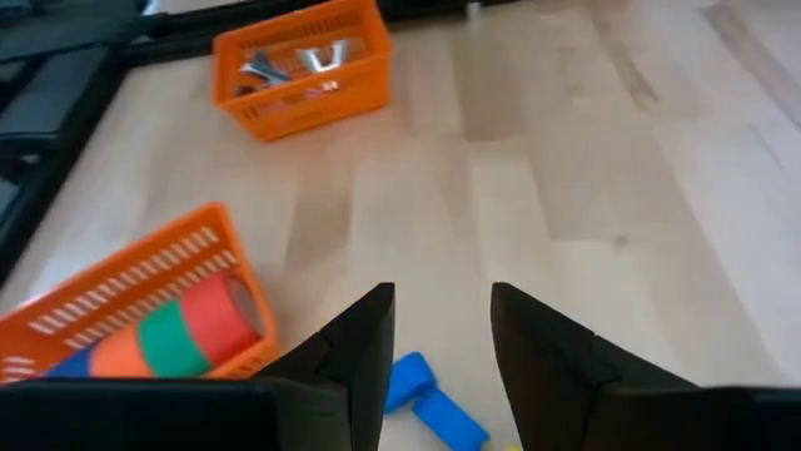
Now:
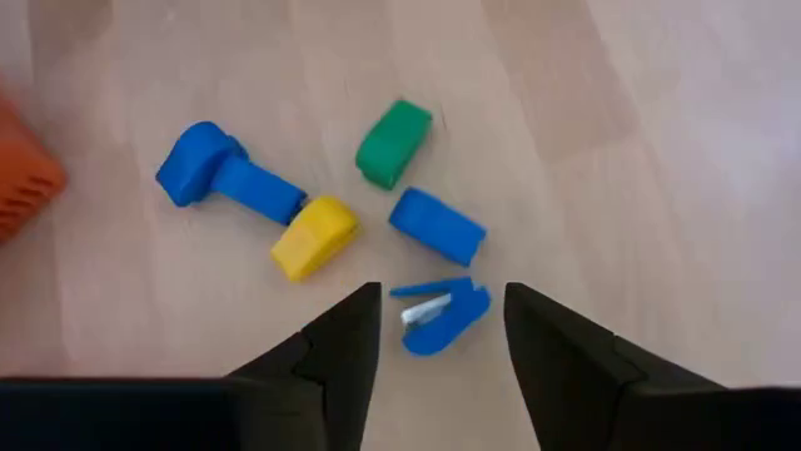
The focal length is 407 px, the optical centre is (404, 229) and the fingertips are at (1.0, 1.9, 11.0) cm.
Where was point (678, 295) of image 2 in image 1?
out of view
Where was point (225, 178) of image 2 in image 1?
[428, 406]
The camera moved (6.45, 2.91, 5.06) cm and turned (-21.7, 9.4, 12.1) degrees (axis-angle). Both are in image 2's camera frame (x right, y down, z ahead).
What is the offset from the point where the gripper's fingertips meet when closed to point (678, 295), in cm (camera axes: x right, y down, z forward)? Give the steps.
Match in image 1: out of view, so can't triangulate
Depth by eye ≈ 17.3 cm
Right of the camera ≈ 11.8 cm
Down from the camera ≈ 2.8 cm
Offset = (right, down, depth) − fingertips = (11.8, 2.8, 17.3) − (1.0, 1.9, 11.0) = (10.8, 0.9, 6.3) cm
Is that point where the fingertips would close? no
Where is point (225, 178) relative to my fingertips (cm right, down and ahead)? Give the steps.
Match in image 1: (428, 406)
Lens distortion: small
Corrected for the turn = (428, 406) rotated by (21.7, -9.4, -12.1) degrees = (380, 241)
Shift in x = 380 − 225 = 155 px
Pixels from centre = 380 − 404 = -24 px
Depth = (focal length × move right − pixels from centre × move ahead) ÷ shift = (407 × 6.45 − (-24) × 5.06) ÷ 155 = (2625.15 − (-121.44)) ÷ 155 = 2746.59 ÷ 155 = 17.7 cm
Right of the camera = (x − centre x) × depth ÷ focal length = (225 − 404) × 17.7 ÷ 407 = -7.8 cm
Down from the camera = (y − centre y) × depth ÷ focal length = (178 − 229) × 17.7 ÷ 407 = -2.2 cm
Offset = (right, down, depth) − fingertips = (-7.8, -2.2, 17.7) − (1.0, 1.9, 11.0) = (-8.8, -4.1, 6.7) cm
Is that point where the fingertips would close? no
